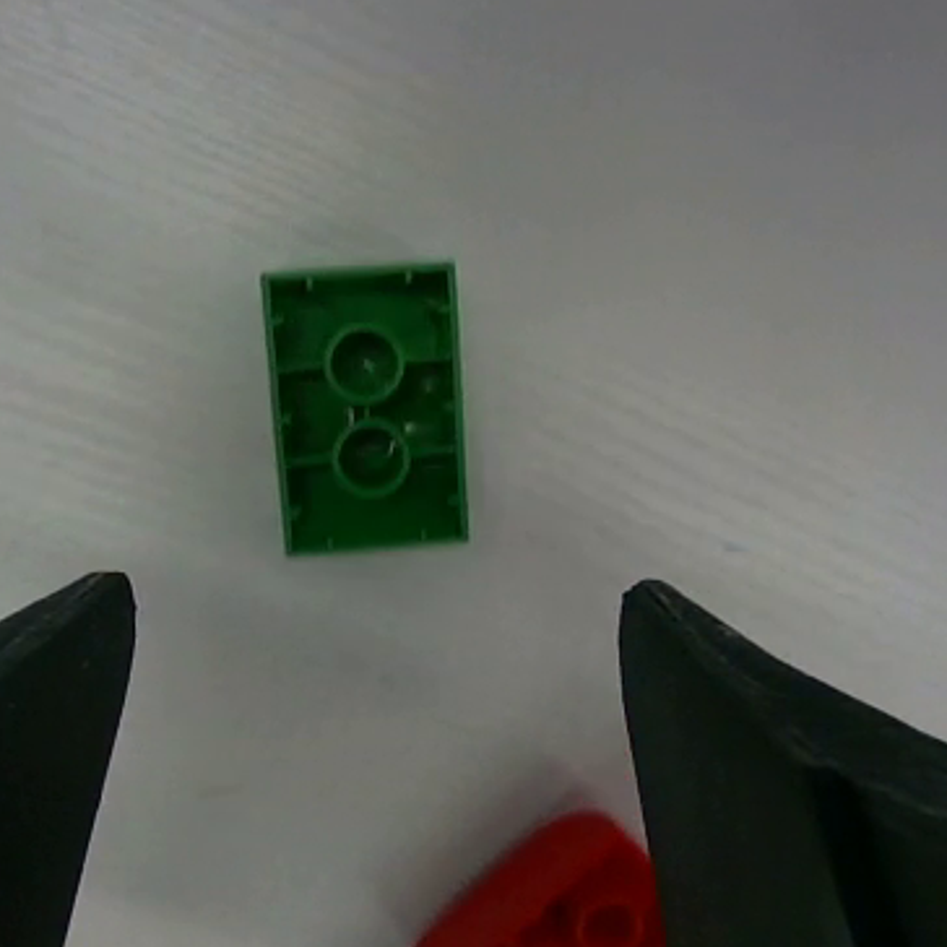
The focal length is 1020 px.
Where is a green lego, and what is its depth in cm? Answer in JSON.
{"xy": [360, 339], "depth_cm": 16.4}
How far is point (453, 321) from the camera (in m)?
0.16
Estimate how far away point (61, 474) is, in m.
0.19
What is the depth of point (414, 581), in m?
0.20
